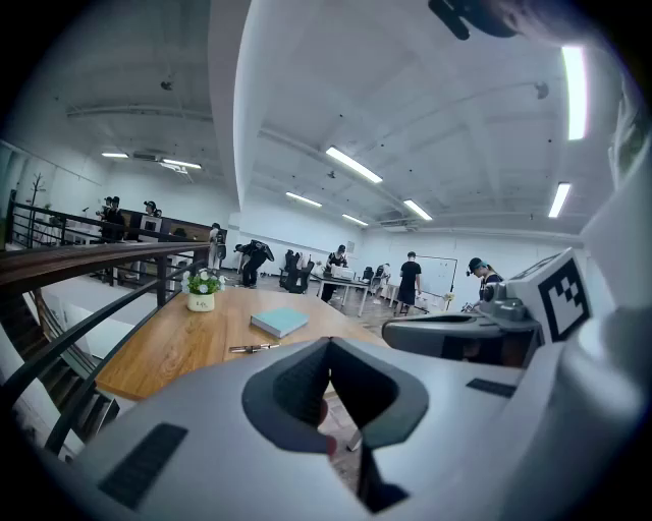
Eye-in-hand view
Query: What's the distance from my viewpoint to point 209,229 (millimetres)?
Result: ~4338 mm.
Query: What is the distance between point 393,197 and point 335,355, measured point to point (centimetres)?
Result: ~495.8 cm.
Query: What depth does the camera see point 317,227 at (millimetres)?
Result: ~6303 mm.
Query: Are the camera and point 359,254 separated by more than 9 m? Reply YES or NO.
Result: NO.
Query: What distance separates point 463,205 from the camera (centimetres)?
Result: ~363.2 cm.
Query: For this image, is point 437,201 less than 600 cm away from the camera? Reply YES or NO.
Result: YES.
